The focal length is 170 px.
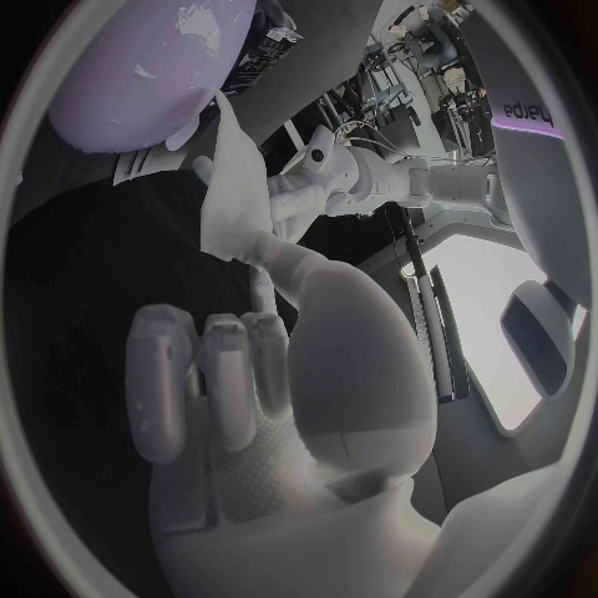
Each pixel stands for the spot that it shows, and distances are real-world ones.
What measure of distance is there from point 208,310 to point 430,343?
847 mm

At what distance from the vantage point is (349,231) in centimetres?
271.0

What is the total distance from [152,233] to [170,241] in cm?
8.4

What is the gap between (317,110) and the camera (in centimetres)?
138.0

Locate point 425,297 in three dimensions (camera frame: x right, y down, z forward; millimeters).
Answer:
(453, -3, 475)

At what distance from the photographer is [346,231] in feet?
8.909

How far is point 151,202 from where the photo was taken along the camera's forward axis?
1.745ft

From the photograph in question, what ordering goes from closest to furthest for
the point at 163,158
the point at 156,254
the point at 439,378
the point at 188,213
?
the point at 163,158, the point at 439,378, the point at 156,254, the point at 188,213

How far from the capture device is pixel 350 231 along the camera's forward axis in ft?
8.884

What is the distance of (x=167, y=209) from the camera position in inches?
24.01

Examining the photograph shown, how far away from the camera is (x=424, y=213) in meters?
2.244

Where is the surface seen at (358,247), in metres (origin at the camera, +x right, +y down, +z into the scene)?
(1.144, -0.730, 2.822)

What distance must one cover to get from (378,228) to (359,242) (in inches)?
15.24

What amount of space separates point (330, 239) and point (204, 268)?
2442 millimetres

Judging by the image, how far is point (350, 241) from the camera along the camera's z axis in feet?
9.165

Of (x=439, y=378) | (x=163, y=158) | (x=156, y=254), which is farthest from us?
(x=156, y=254)

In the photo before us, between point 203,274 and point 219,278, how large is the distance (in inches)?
3.99

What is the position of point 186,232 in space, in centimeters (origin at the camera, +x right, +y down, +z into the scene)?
(-52.3, -25.5, 68.9)

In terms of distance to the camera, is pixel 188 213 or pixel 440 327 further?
pixel 188 213

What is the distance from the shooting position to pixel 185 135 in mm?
245

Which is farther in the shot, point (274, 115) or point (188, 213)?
point (188, 213)

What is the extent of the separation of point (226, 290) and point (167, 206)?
1.498 feet

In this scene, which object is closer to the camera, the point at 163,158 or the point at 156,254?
the point at 163,158
